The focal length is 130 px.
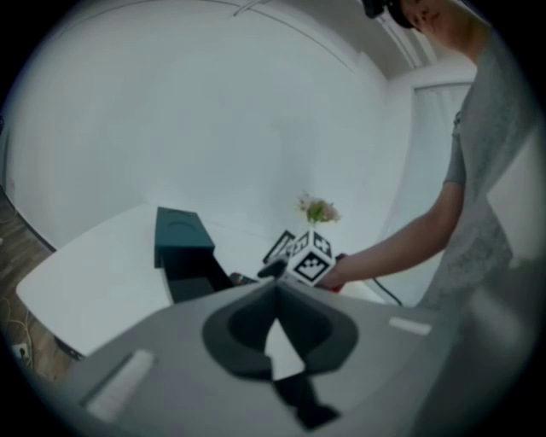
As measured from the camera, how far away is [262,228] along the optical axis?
66.5 cm

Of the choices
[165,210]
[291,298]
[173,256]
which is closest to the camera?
[291,298]

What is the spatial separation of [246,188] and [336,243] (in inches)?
24.46

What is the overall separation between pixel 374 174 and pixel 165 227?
1.02 m

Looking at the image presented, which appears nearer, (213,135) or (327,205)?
(327,205)

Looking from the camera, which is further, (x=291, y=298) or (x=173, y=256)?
(x=173, y=256)

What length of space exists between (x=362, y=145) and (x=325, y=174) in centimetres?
30.3

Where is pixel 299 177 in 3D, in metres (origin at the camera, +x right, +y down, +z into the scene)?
(0.121, -0.196, 0.607)

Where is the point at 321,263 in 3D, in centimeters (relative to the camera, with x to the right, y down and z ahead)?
(8.5, 8.2, 21.8)

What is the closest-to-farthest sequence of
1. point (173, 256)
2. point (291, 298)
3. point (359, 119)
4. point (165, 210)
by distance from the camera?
point (291, 298) < point (173, 256) < point (165, 210) < point (359, 119)

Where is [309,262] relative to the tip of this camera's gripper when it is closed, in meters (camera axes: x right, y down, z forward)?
(0.055, 0.026, 0.109)

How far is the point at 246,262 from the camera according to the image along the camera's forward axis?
434 millimetres

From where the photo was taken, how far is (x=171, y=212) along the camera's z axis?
0.37 meters

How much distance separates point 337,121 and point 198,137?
68.2 cm

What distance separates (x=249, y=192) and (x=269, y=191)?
3.67 inches

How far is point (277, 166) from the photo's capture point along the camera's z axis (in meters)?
0.57

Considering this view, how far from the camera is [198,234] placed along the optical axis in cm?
34.2

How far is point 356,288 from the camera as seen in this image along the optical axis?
54.8 centimetres

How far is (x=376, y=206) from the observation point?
28.28 inches

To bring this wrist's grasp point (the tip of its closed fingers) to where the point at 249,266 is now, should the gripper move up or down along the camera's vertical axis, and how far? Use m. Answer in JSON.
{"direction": "down", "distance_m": 0.112}

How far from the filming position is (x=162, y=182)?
479 millimetres

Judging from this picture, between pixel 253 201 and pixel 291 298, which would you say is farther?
pixel 253 201

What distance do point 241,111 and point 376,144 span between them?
0.78 m

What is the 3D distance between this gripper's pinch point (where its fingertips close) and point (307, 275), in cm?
13.8

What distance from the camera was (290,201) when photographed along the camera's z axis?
640 millimetres

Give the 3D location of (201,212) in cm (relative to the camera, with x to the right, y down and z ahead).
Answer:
(-35.0, -2.9, 57.4)

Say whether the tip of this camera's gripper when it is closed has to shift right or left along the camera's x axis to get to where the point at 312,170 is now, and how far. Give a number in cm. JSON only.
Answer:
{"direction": "right", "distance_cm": 18.3}
